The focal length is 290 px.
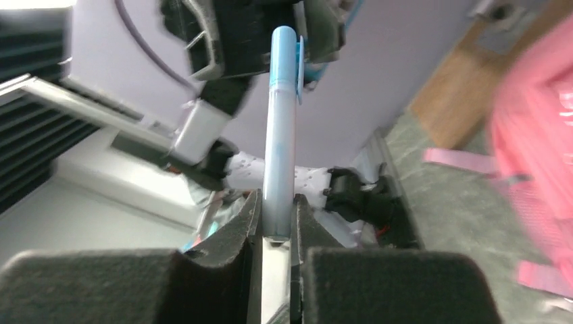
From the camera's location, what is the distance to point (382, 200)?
57.0cm

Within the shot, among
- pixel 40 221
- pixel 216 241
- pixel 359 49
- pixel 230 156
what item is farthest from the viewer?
pixel 40 221

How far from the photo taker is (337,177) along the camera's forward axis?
1.803ft

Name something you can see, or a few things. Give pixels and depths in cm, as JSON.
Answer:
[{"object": "blue pen", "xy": [279, 136], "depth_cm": 13.7}]

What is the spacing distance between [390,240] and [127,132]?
690 mm

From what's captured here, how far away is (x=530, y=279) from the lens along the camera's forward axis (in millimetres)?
304

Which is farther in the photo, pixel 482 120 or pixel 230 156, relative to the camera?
pixel 230 156

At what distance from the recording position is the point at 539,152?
0.27 meters

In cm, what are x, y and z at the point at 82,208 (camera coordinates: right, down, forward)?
(-212.5, 48.9, 293.9)

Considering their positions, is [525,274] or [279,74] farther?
[525,274]

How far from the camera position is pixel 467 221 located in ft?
1.34

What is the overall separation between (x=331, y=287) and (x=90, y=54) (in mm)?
979

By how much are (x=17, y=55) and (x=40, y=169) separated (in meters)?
1.09

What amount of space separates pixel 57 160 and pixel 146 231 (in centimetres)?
116.5

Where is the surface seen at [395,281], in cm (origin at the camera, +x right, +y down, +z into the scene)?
(1.1, 1.3, 3.1)

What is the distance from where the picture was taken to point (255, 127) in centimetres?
84.3

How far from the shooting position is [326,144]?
866 millimetres

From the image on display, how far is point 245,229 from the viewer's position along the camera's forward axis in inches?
3.65
